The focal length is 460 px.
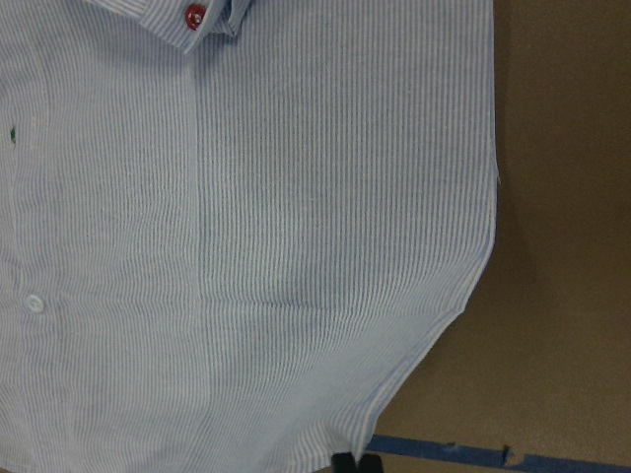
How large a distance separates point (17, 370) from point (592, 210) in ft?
1.151

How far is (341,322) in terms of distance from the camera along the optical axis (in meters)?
0.243

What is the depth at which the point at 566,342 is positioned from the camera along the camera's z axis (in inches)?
8.60

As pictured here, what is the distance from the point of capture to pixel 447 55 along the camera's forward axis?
215 mm

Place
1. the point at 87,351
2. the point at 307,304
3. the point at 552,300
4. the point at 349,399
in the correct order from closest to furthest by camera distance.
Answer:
the point at 349,399 → the point at 552,300 → the point at 307,304 → the point at 87,351

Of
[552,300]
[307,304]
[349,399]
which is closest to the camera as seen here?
[349,399]

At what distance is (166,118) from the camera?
0.252 m

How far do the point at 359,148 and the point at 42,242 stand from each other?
20.5cm

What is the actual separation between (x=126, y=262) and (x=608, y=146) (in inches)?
10.14

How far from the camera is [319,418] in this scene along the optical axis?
0.201 meters

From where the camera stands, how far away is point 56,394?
0.294m

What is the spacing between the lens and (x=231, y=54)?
0.783 feet

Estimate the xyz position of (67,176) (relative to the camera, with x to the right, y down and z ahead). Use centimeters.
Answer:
(-14.9, -3.5, 27.3)

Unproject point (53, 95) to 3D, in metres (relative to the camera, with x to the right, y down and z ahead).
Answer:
(-0.155, -0.083, 0.268)

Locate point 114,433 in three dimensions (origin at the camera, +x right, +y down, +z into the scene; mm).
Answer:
(-127, 124, 286)

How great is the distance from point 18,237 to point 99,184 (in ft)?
0.234

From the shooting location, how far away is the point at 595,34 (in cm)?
20.0

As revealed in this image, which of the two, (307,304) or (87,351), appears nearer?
(307,304)

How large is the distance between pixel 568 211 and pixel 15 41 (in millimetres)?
318

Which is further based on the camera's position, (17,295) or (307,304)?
(17,295)

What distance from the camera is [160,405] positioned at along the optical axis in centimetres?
27.4

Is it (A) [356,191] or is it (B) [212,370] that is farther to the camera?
(B) [212,370]

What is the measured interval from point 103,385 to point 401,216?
0.211m
